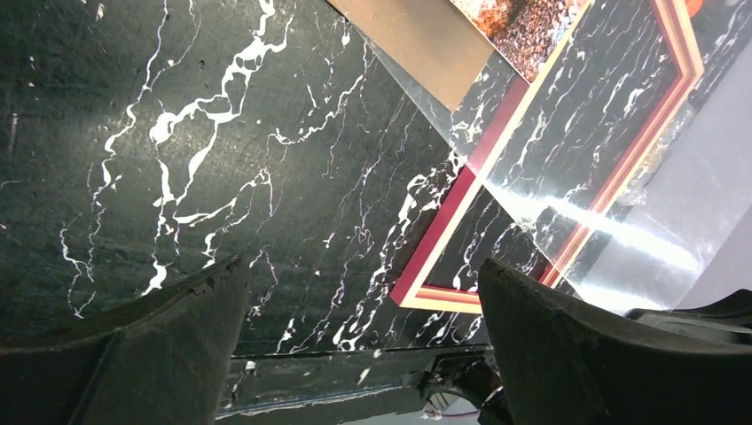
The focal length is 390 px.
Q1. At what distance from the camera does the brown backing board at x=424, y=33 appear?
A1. The picture puts the brown backing board at x=424, y=33 at a depth of 28.6 centimetres.

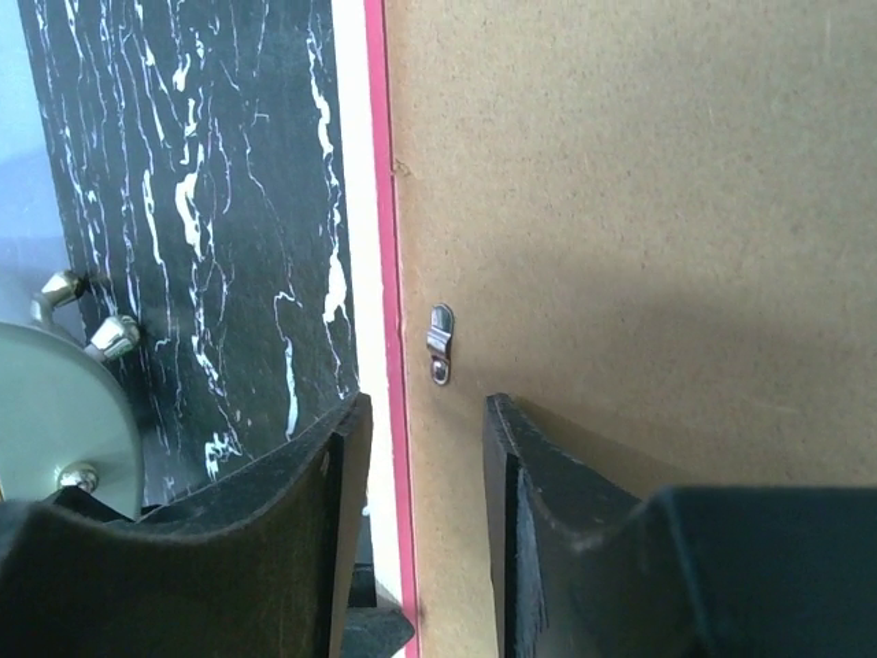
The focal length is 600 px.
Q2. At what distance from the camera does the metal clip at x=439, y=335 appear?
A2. The picture puts the metal clip at x=439, y=335 at a depth of 16.7 centimetres.

